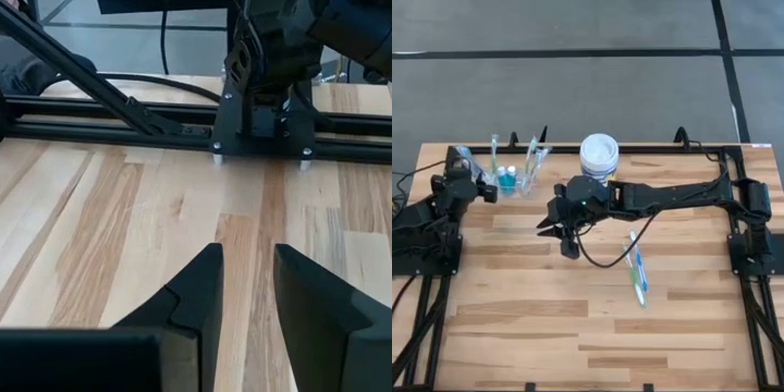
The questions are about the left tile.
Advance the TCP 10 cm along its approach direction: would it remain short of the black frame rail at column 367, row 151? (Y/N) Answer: Y.
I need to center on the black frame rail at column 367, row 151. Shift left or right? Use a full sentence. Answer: To bring the tool in line with the black frame rail at column 367, row 151, nudge it right.
